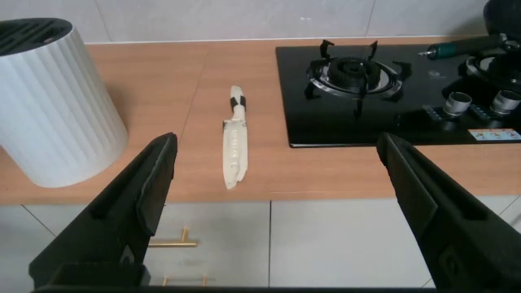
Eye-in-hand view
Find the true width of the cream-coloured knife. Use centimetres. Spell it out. Four centimetres.
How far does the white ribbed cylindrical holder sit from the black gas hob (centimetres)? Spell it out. Sixty-three centimetres.
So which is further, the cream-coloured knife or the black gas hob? The black gas hob.
